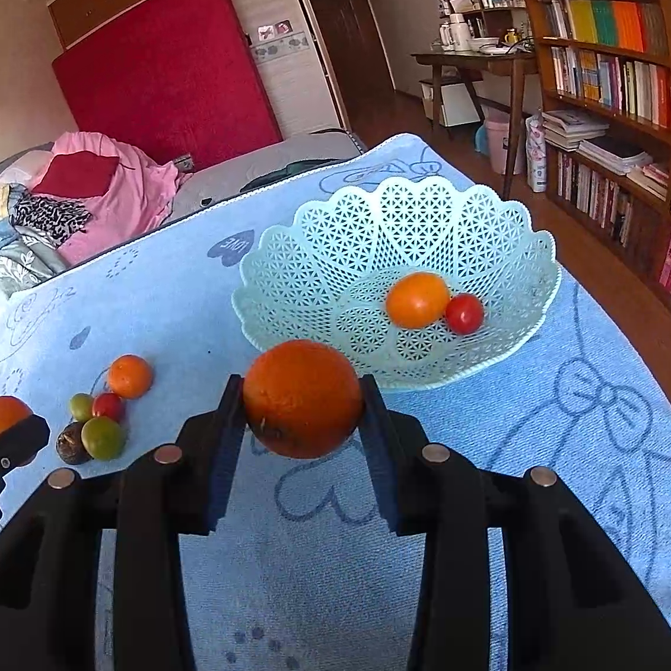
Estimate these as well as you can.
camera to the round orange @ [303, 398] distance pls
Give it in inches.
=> 3.8
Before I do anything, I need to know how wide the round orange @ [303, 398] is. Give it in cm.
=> 3.4
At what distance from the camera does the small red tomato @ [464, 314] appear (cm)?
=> 21.2
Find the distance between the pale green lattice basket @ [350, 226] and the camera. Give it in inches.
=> 12.3
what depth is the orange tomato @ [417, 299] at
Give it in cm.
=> 22.3
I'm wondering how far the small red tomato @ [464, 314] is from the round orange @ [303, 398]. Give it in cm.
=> 15.6
